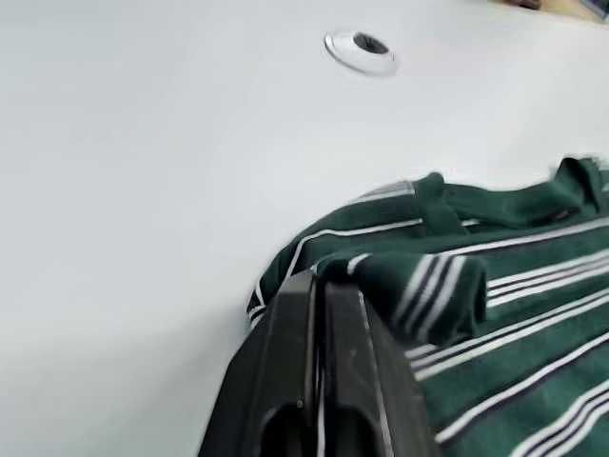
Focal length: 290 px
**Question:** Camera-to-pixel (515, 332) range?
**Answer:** 13.2 centimetres.

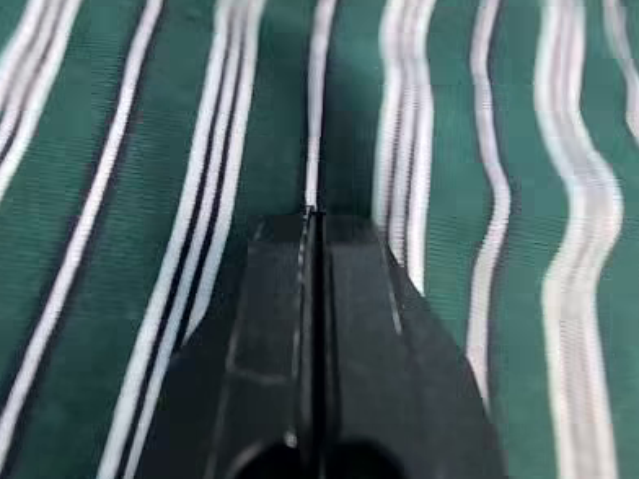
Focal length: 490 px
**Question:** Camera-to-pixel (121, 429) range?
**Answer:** 7.9 centimetres.

